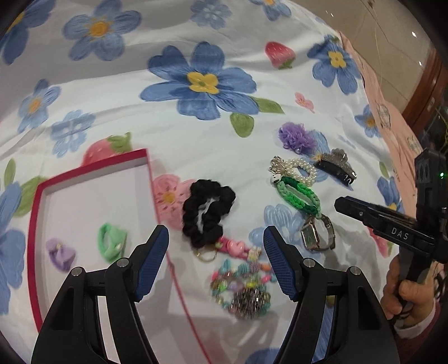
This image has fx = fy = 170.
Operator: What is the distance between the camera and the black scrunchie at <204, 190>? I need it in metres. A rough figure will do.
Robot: Approx. 0.21 m
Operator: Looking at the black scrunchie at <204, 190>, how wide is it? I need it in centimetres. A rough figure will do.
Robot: Approx. 4 cm
